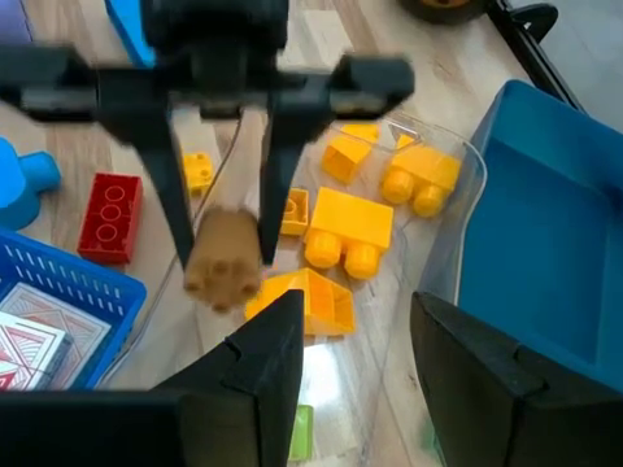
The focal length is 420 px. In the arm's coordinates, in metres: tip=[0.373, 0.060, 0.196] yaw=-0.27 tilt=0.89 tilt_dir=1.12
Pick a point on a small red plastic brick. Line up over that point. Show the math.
Small red plastic brick: pixel (113, 212)
Where the gripper would land: (270, 410)
Gap right in the image: about -0.125 m
Gap up in the image: about 0.128 m
Image right, in the arm's axes = (cos(yaw), sin(yaw)) = (cos(-0.27), sin(-0.27)) = (0.964, -0.267)
Image up, in the arm's axes = (-sin(yaw), cos(yaw)) = (0.267, 0.964)
Move = gap right * image right + gap up * image up = -0.125 * (0.964, -0.267) + 0.128 * (0.267, 0.964) = (-0.086, 0.157) m
Goal = tip + move = (0.373, 0.060) + (-0.086, 0.157) = (0.287, 0.217) m
Distance to move = sqrt((-0.086)^2 + 0.157^2) = 0.179 m
Already lined up (within 0.02 m)? 0.179 >= 0.02, so no
